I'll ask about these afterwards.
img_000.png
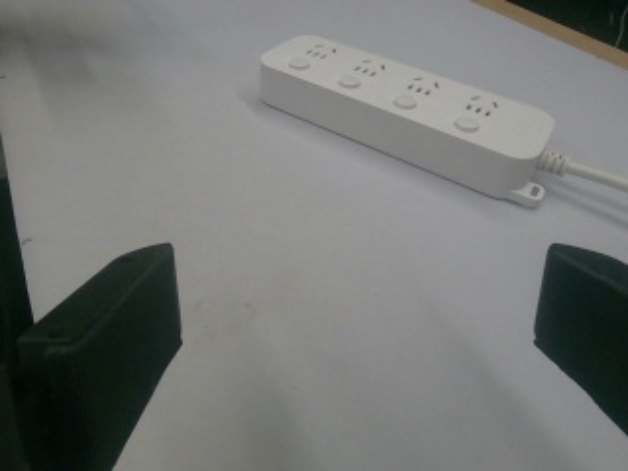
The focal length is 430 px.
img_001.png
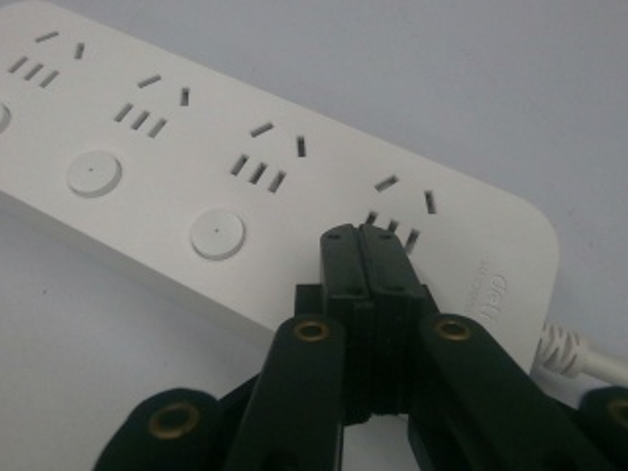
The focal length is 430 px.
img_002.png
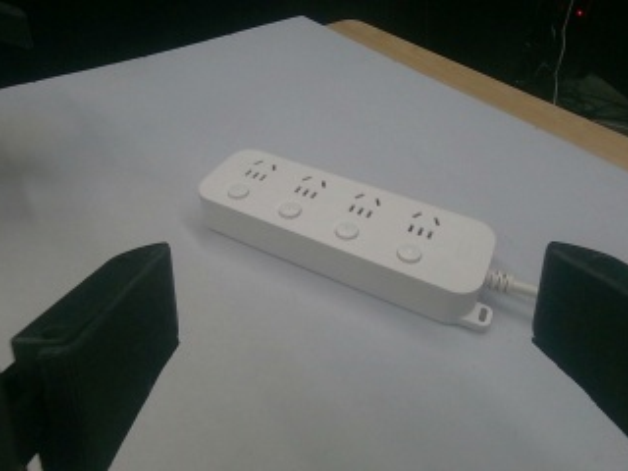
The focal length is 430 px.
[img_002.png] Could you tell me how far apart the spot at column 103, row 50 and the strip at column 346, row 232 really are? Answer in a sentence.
The 3D distance between the spot at column 103, row 50 and the strip at column 346, row 232 comes to 46.0 centimetres.
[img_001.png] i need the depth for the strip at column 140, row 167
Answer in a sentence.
The z-distance from the camera to the strip at column 140, row 167 is 12.4 centimetres.
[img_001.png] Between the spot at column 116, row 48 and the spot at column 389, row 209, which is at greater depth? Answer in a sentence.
Of the spot at column 116, row 48 and the spot at column 389, row 209, the one farther from the camera is the spot at column 116, row 48.
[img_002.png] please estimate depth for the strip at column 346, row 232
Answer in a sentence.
The distance from the camera to the strip at column 346, row 232 is 27.0 centimetres.
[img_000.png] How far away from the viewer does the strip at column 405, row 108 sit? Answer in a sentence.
The estimated depth of the strip at column 405, row 108 from the camera is 26.9 centimetres.
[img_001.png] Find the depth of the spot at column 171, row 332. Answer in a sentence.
The spot at column 171, row 332 lies at roughly 13.5 centimetres from the camera.
